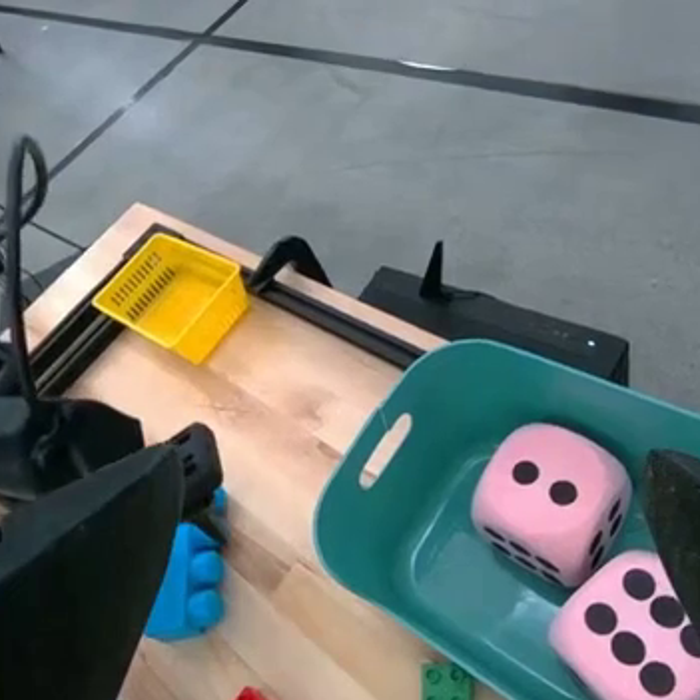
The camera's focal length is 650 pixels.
A grasp on the pink die at column 551, row 495 requires a jaw opening of about 9cm.
The segment joining the pink die at column 551, row 495 and the yellow tray at column 176, row 298 has a length of 51cm.
